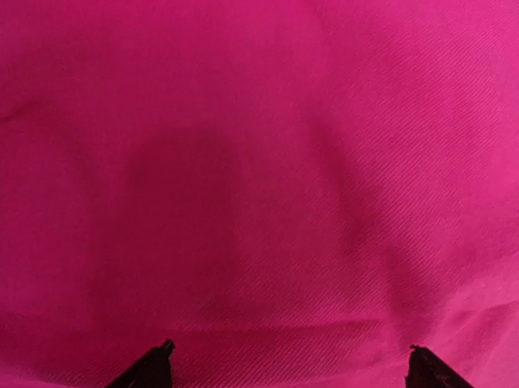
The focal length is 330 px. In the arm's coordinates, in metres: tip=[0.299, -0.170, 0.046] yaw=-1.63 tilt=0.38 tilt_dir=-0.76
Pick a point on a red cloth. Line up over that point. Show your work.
Red cloth: at (298, 175)
Spot straight below the gripper: (270, 322)
Gap right in the picture ≈ 0.012 m
Gap up in the picture ≈ 0.056 m
Picture right, in the arm's axes = (cos(yaw), sin(yaw)) = (cos(-1.63), sin(-1.63)) = (-0.059, -0.998)
Picture up, in the arm's axes = (-sin(yaw), cos(yaw)) = (0.998, -0.059)
Move = gap right × picture right + gap up × picture up = 0.012 × (-0.059, -0.998) + 0.056 × (0.998, -0.059) = (0.055, -0.015) m
New position = tip + move = (0.299, -0.170) + (0.055, -0.015) = (0.354, -0.185) m
Length of the move = √(0.055² + (-0.015)²) = 0.057 m
Lined up to begin with (within 0.02 m)? 0.057 ≥ 0.02, so no
